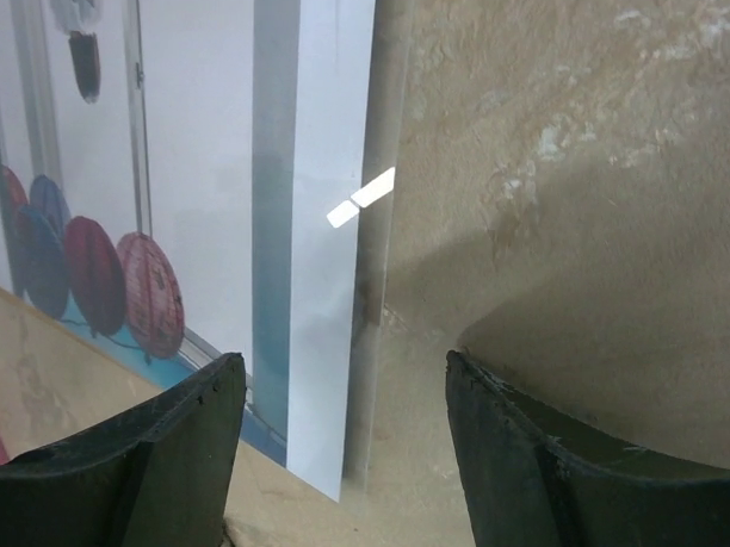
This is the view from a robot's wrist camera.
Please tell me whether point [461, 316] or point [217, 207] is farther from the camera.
point [217, 207]
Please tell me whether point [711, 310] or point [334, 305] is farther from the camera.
point [334, 305]
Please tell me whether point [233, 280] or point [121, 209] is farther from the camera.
point [121, 209]
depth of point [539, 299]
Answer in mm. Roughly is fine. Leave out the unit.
134
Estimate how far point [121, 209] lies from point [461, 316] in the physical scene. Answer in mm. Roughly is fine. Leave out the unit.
167
